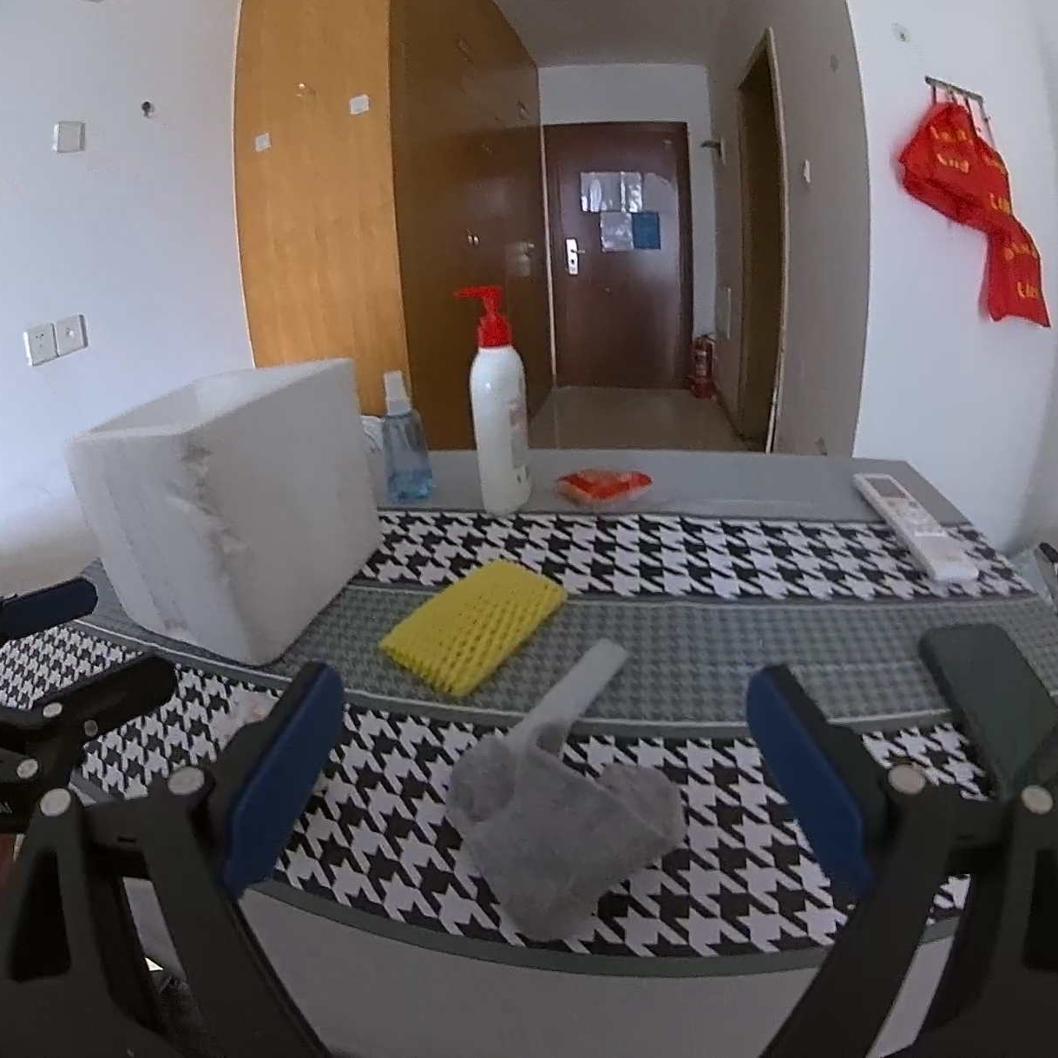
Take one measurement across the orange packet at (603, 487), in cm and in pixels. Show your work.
Real span: about 8.6 cm
Edges: (557, 487), (649, 487)
Span in pixels = 649 - 557 = 92 px
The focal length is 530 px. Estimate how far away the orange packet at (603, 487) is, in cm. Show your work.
Distance = focal length * real span / span in pixels = 530 * 8.6 / 92 = 49.5 cm
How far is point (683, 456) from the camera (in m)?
0.579
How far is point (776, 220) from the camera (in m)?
2.210
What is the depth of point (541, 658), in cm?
31.0
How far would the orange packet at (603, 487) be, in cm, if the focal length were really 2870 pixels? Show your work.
Distance = focal length * real span / span in pixels = 2870 * 8.6 / 92 = 268.3 cm
